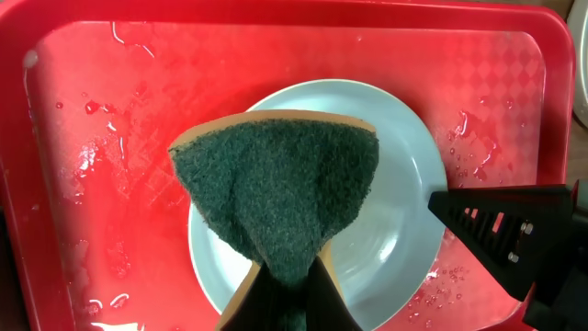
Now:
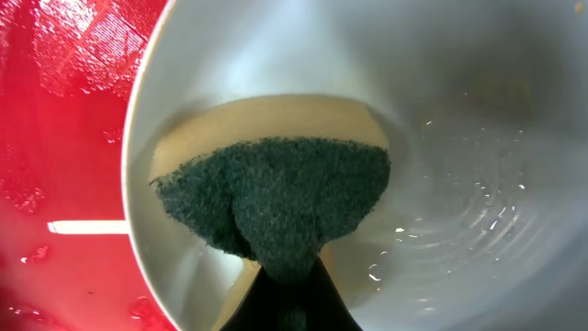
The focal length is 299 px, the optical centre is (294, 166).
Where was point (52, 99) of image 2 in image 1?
[143, 217]
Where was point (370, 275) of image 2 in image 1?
hidden
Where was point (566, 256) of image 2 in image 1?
[396, 262]
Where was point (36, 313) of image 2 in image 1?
out of view
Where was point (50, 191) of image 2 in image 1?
[133, 264]
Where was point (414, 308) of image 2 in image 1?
hidden
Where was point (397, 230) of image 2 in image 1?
hidden
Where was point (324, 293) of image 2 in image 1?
on the gripper
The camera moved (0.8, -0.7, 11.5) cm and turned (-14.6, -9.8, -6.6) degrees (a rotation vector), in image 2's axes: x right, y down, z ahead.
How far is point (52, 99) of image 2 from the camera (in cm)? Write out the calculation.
Match in image 1: (143, 217)
Lens distortion: small
With the camera's turn undone = (143, 217) rotated by (14.6, 9.8, 6.6) degrees = (203, 126)
Disparity in x = 203 − 52 = 151 px
Pixels from centre = 203 − 294 = -91 px
Depth = (focal length × move right − pixels from centre × move ahead) / disparity = (299 × 0.8 − (-91) × 11.5) / 151 = (239.2 − (-1046.5)) / 151 = 1285.7 / 151 = 8.5 cm
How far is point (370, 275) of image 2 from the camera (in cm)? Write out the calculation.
Match in image 1: hidden, so can't triangulate
Estimated depth ≈ 11.5 cm
